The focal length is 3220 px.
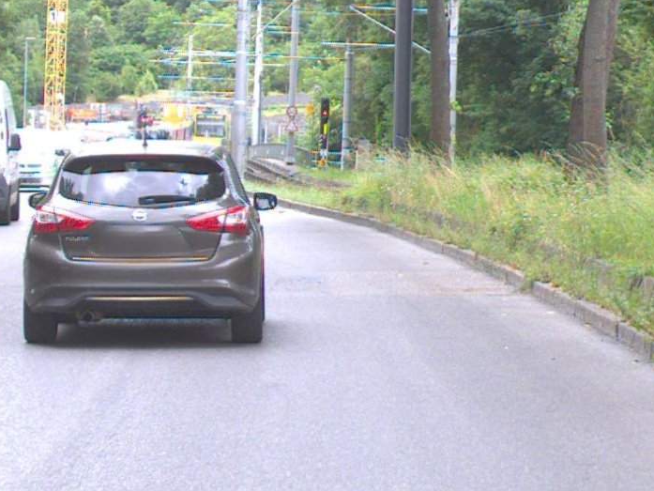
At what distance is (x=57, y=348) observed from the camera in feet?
75.9

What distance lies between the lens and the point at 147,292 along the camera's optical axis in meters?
22.7

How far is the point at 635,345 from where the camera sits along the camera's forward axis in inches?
935

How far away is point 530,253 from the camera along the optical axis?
120ft

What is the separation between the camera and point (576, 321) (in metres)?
26.5

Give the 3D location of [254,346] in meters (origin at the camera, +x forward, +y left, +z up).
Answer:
(23.23, 0.52, -0.73)

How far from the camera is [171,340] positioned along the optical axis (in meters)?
24.2

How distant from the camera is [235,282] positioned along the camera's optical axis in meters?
22.8

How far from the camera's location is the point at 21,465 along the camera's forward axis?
1496 centimetres

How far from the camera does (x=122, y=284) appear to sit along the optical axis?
2273cm
